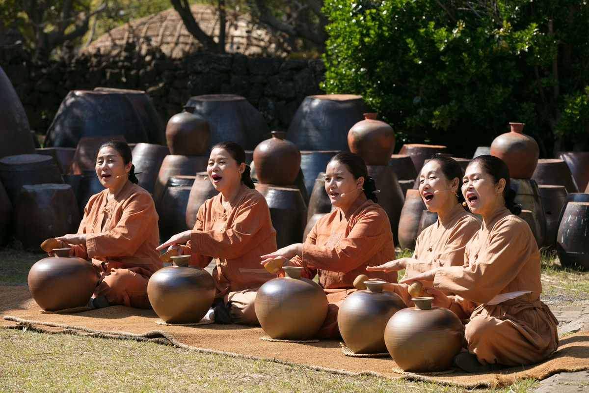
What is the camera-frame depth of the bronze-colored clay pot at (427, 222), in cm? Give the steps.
Opposite edges: (425, 209), (417, 237)
Physical size across the line of sight ≈ 26.2 cm
Size in pixels = √((425 − 417)² + (237 − 209)²) = 29 px
Focal length ≈ 1420 px
Depth = focal length × physical size ÷ size in pixels = 1420 × 26.2 ÷ 29 = 1282.9 cm
